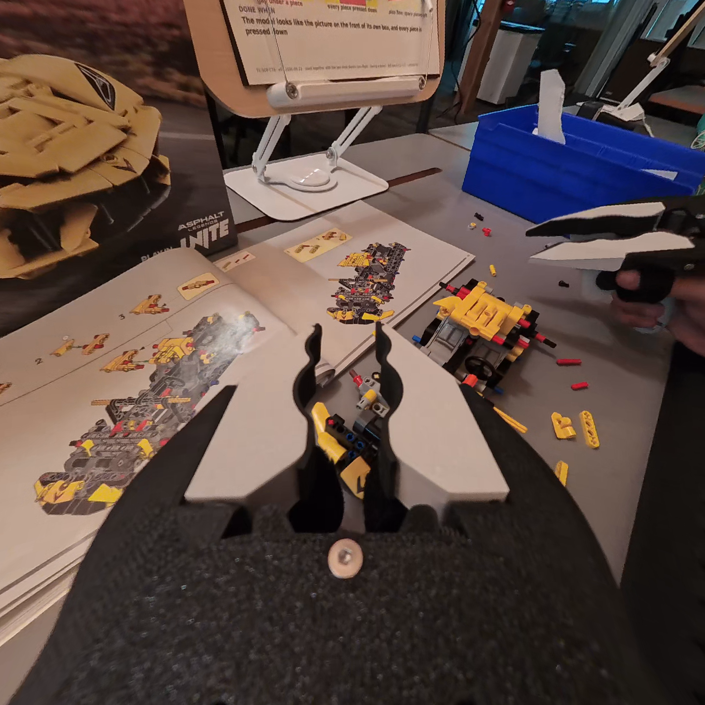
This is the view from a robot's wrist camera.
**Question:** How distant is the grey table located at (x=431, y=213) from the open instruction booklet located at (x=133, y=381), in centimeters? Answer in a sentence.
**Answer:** The 3D distance between the open instruction booklet located at (x=133, y=381) and the grey table located at (x=431, y=213) comes to 43.0 cm.

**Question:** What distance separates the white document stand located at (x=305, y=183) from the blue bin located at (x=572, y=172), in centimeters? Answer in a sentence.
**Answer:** The white document stand located at (x=305, y=183) and the blue bin located at (x=572, y=172) sit about 36.5 cm from each other.

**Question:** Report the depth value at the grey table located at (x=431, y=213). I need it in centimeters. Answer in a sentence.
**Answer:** The distance between the camera and the grey table located at (x=431, y=213) comes out to 44.7 cm.

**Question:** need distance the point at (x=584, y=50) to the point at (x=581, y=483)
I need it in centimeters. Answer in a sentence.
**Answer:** distance from the point at (x=584, y=50) to the point at (x=581, y=483) is roughly 720.4 cm

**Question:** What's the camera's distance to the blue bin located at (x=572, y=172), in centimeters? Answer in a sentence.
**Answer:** The distance between the lens and the blue bin located at (x=572, y=172) is 39.1 cm.

